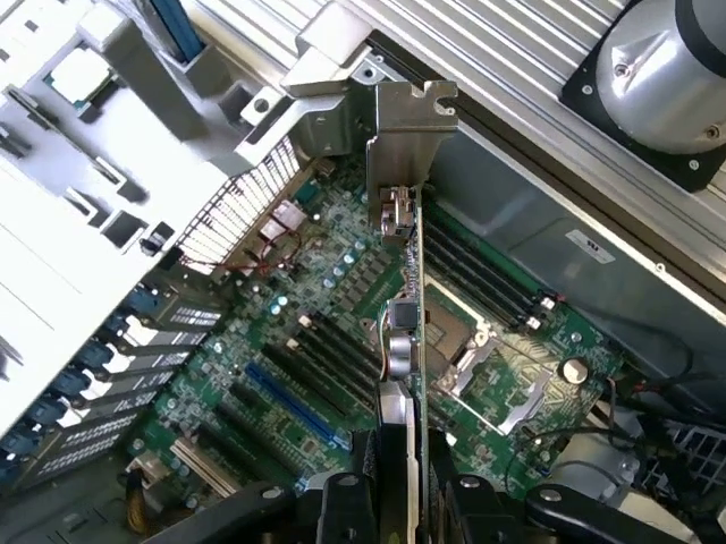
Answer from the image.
In this image, which is closer: the gpu seen at (x=407, y=340) or the motherboard seen at (x=340, y=283)?
The gpu
Tell me the distance between the camera and the open case seen at (x=511, y=217).
About 30.6 centimetres
Which one's nearer, the surface at (x=33, y=156) or the surface at (x=129, y=52)?
The surface at (x=129, y=52)
what depth is the surface at (x=542, y=56) at
About 43.5 centimetres
does the camera sit more than 20 centimetres from the surface at (x=307, y=431)
Return a boolean.
True
